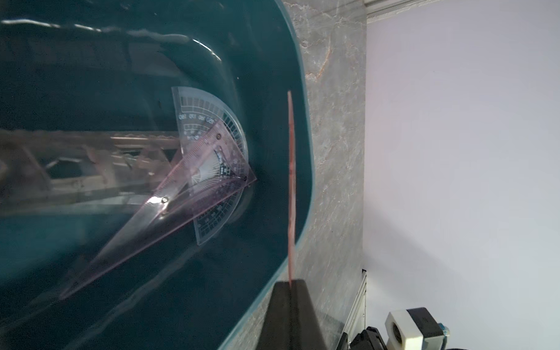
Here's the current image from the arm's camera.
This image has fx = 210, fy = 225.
**Question:** The surface at column 309, row 279 closer than 20 cm to the lens? (Y/N)
**Answer:** N.

**Question:** What's the range from the camera to the surface at column 313, row 242 in cm? No need to be exact. Digits only.
**Answer:** 33

**Question:** which one closer to camera, the surface at column 414, row 299 or the surface at column 396, row 331?
**Answer:** surface at column 396, row 331

**Question:** Estimate the true distance between the surface at column 327, row 44 and the surface at column 396, row 331. [cm] No need to be exact. Digits only.
**Answer:** 36

